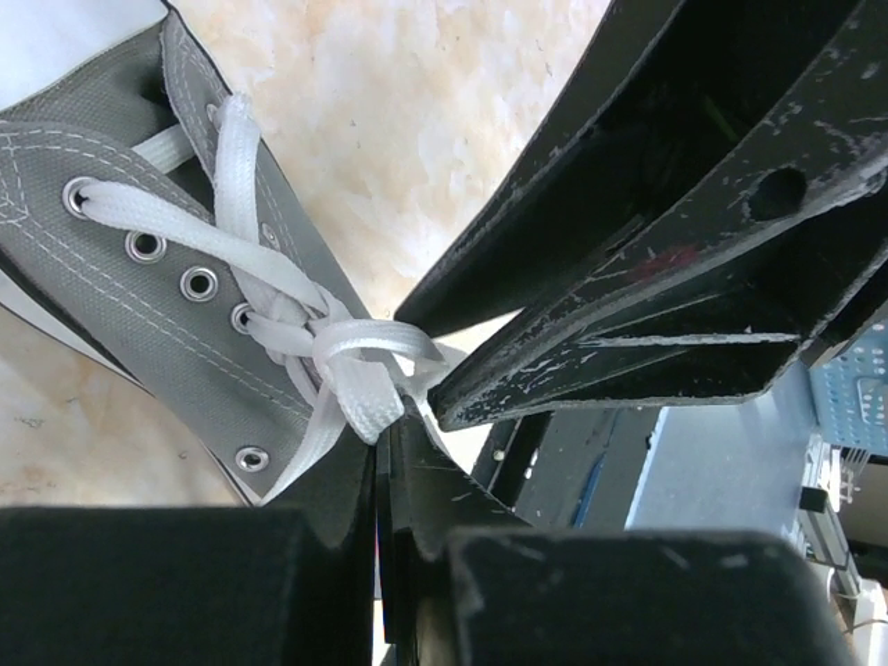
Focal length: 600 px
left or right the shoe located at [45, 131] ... Left.
